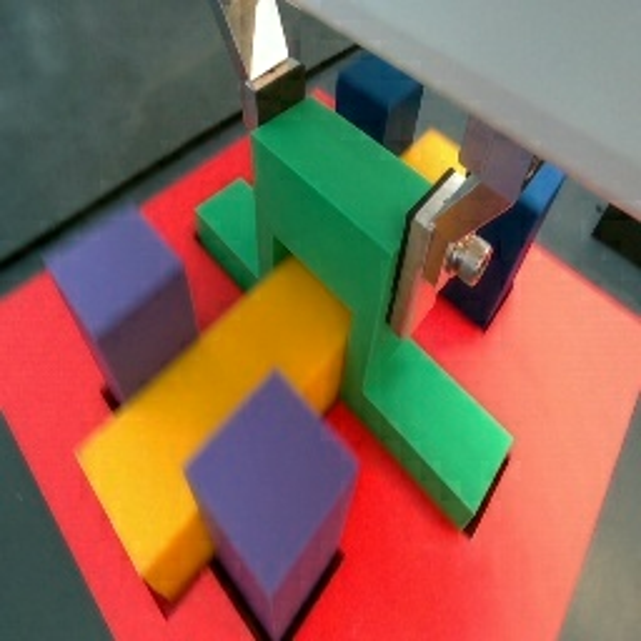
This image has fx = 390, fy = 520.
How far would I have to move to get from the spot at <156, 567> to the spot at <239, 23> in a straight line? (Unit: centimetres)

12.5 cm

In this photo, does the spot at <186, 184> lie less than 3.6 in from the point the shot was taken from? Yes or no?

no

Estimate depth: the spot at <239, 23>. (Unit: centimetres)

12.7 cm

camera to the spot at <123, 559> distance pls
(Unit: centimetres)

12.8 cm

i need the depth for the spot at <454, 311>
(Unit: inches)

7.4 in

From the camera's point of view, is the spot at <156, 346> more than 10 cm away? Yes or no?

yes

